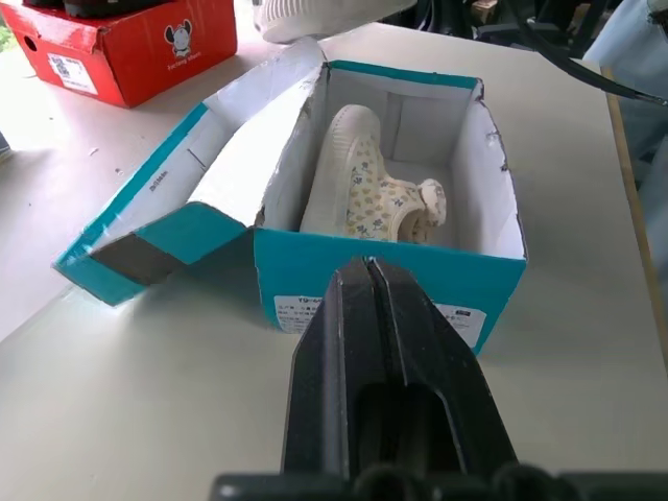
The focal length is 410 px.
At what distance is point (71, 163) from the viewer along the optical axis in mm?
366

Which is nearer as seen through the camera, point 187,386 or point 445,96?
point 187,386

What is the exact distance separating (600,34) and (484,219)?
731mm

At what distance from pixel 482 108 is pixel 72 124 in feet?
1.29

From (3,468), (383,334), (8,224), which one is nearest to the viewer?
(383,334)

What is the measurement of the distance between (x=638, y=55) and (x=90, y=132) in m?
0.84

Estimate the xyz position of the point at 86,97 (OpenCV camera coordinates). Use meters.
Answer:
(-0.279, -0.173, 0.456)

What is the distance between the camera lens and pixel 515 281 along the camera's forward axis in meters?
0.20

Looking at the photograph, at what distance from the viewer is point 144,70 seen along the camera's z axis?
1.438 feet

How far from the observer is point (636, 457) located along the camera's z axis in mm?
216

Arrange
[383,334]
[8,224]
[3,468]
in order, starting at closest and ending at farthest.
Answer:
1. [383,334]
2. [3,468]
3. [8,224]

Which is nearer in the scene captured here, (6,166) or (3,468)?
(3,468)

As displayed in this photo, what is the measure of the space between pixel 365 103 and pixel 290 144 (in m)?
0.12

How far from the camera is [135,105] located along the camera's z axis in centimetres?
44.5

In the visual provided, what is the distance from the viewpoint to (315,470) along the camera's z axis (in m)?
0.06

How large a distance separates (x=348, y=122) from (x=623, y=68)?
2.249 feet

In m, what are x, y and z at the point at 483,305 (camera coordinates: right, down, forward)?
(0.076, 0.028, 0.212)

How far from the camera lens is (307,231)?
0.805ft

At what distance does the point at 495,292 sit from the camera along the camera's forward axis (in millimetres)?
204

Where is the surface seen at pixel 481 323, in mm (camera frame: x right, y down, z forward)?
(79, 39, 222)

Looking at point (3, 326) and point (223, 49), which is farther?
point (223, 49)

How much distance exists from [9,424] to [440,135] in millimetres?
351

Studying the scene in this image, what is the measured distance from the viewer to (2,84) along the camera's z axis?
18.44 inches
